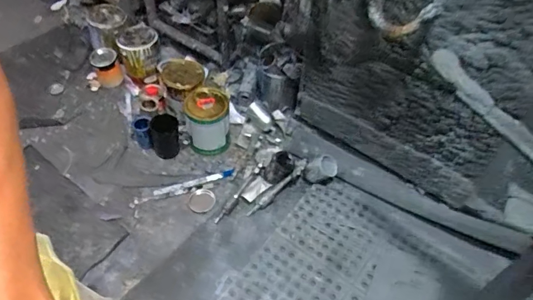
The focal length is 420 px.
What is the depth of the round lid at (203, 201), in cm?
148.4
